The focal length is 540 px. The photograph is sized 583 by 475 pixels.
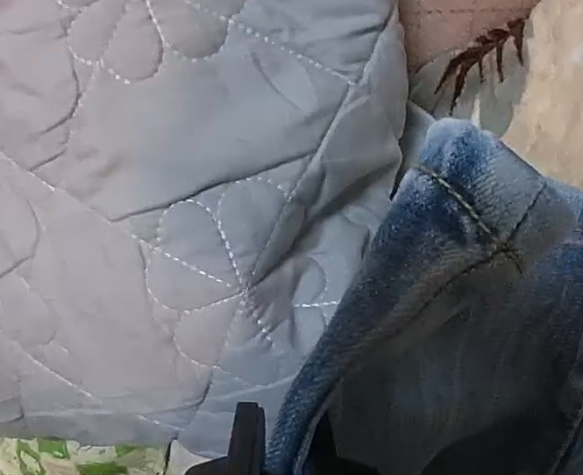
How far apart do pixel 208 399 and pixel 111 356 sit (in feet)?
0.151

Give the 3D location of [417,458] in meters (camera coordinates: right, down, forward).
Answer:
(0.039, 0.067, 0.153)

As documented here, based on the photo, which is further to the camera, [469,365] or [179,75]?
[179,75]

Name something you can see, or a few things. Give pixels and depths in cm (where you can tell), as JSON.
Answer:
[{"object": "jeans", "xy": [485, 341]}, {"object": "grey quilted pillow", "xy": [108, 113], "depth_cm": 19.5}]

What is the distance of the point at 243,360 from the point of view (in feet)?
0.674

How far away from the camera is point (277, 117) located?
19.6 centimetres

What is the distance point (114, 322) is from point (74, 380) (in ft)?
0.168

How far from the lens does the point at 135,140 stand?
0.194 metres

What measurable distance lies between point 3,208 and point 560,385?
244 mm

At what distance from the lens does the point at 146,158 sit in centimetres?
19.4

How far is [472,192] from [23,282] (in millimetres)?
213

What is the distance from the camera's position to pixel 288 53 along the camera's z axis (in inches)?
7.79

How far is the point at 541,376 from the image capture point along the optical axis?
0.167 metres

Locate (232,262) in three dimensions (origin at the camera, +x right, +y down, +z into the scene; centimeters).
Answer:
(-2.1, 0.9, 19.5)

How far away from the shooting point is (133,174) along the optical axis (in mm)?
196

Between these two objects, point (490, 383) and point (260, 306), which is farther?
point (260, 306)

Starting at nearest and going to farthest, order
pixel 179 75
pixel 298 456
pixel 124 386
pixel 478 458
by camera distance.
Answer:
pixel 298 456
pixel 478 458
pixel 179 75
pixel 124 386

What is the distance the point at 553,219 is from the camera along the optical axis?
9.2 centimetres
